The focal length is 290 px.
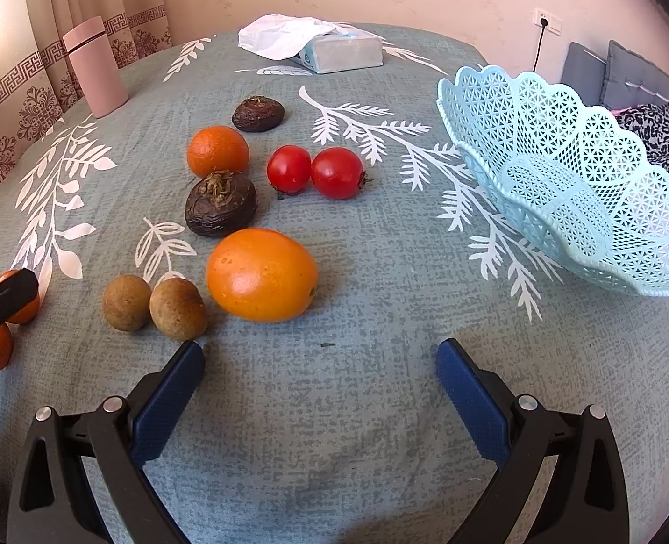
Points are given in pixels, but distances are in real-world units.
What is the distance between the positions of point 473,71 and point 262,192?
18.3cm

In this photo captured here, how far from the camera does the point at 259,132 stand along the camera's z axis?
203mm

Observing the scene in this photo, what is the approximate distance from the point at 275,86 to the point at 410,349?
0.270m

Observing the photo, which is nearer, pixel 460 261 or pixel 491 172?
pixel 491 172

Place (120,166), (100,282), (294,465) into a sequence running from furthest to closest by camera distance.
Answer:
1. (120,166)
2. (100,282)
3. (294,465)

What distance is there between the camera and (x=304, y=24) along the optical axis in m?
0.229

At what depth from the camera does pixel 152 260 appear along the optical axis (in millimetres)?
136

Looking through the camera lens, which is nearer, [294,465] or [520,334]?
[294,465]

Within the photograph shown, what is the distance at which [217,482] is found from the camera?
0.256ft

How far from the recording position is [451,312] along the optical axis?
122 mm

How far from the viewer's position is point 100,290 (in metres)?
0.124

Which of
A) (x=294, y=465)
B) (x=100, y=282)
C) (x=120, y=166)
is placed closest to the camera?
(x=294, y=465)

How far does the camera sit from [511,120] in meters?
0.182

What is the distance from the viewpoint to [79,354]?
0.331 ft

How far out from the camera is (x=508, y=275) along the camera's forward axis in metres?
0.130

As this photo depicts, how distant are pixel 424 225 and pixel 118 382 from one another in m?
0.173

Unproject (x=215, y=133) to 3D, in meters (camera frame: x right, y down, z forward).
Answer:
(-0.069, -0.081, 0.145)

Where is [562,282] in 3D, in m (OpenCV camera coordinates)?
(0.132, 0.007, 0.128)

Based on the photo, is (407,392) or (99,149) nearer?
(407,392)

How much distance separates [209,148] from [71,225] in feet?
0.460

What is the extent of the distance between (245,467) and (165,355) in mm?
60

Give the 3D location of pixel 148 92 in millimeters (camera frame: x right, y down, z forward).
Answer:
(-259, -253, 284)

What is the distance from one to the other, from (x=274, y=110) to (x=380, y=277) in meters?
0.157
